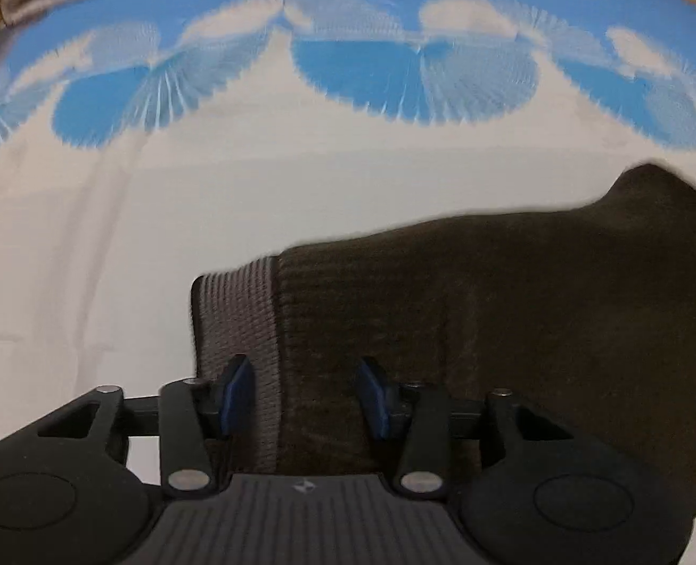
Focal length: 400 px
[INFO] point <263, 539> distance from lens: 4.8 cm
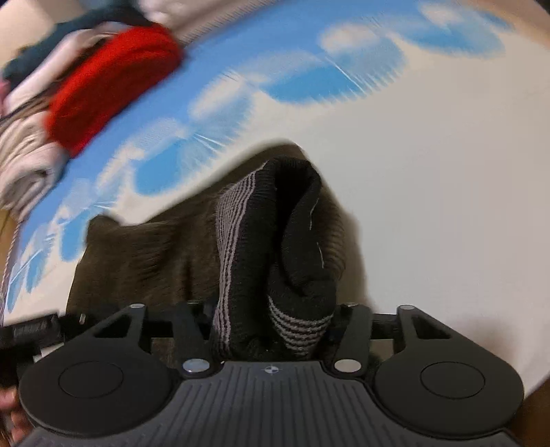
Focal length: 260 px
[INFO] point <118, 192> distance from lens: 44.9 cm
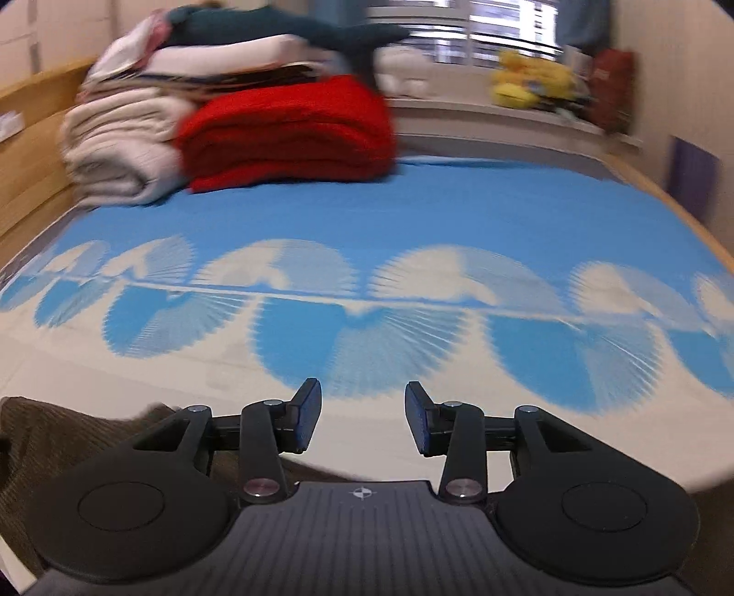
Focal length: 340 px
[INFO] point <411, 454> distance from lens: 29.6 cm
